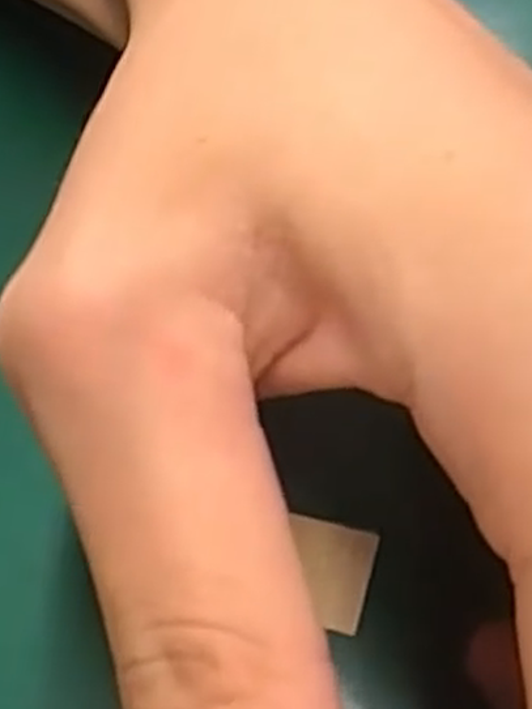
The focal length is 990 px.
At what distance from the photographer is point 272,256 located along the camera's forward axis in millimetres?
103

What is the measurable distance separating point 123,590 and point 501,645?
0.180 ft

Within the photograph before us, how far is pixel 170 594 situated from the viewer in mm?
92

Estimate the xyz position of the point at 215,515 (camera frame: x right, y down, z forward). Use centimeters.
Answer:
(-0.5, 1.5, 9.5)

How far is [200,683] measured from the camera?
9.0 centimetres

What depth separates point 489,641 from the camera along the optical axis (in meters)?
0.127

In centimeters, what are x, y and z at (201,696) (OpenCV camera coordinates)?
(-0.6, 3.0, 9.0)

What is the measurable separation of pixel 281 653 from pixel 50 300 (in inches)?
1.57

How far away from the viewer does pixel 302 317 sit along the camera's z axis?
0.347 feet

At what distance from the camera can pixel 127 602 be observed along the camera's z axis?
0.094 metres

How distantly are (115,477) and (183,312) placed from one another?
0.057ft

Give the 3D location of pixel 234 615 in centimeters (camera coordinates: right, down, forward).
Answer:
(-0.3, 2.4, 9.2)

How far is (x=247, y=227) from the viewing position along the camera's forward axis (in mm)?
102

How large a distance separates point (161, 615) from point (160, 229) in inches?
1.51

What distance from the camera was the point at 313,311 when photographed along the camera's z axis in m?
0.104

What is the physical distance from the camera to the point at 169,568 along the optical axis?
0.093 meters
